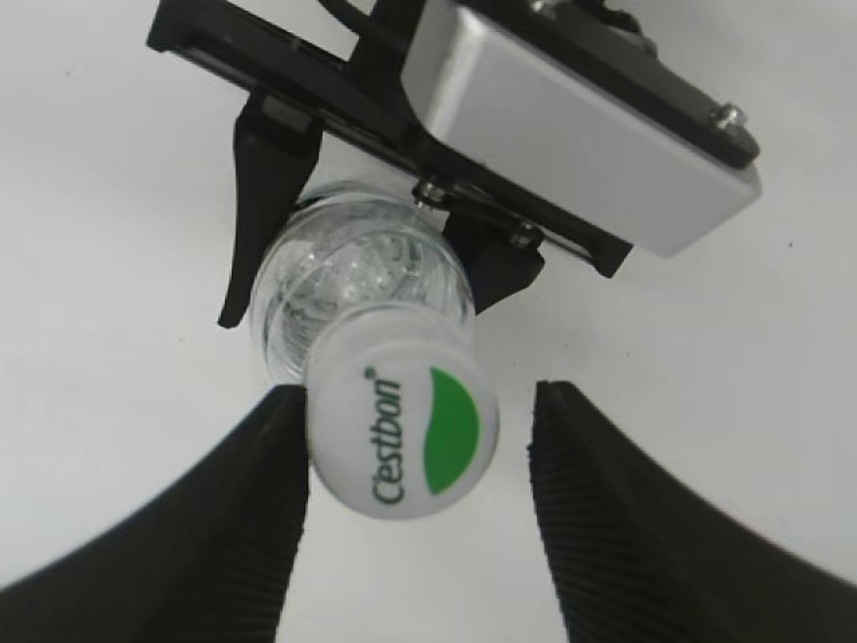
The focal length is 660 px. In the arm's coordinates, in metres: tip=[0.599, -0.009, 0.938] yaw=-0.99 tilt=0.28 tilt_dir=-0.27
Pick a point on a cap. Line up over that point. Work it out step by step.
Cap: at (401, 409)
Spot straight below the gripper: (425, 434)
Gap right in the image ~ -0.008 m
Gap up in the image ~ 0.012 m
Image right, in the arm's axes = (cos(yaw), sin(yaw)) = (cos(-0.99), sin(-0.99)) = (0.549, -0.836)
Image up, in the arm's axes = (-sin(yaw), cos(yaw)) = (0.836, 0.549)
Move = gap right * image right + gap up * image up = -0.008 * (0.549, -0.836) + 0.012 * (0.836, 0.549) = (0.006, 0.013) m
Target = tip + move = (0.599, -0.009) + (0.006, 0.013) = (0.605, 0.004) m
Length of the move = sqrt(0.006**2 + 0.013**2) = 0.014 m
Lined up before moving (within 0.02 m)? 0.014 < 0.02, so yes
